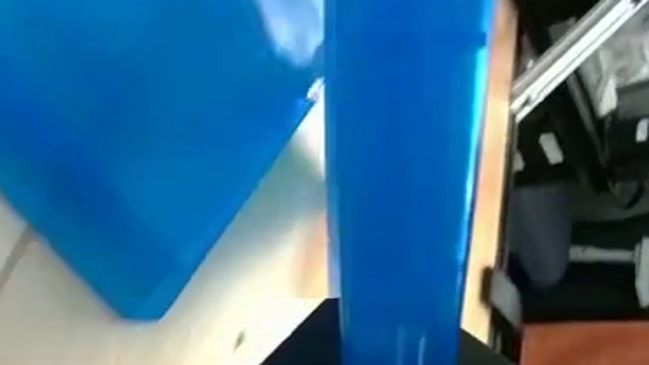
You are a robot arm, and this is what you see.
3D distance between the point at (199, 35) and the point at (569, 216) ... 212.0 cm
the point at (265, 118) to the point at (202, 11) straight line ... 4.1 cm
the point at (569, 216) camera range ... 208.0 cm
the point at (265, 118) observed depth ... 20.6 cm
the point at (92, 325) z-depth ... 14.2 cm
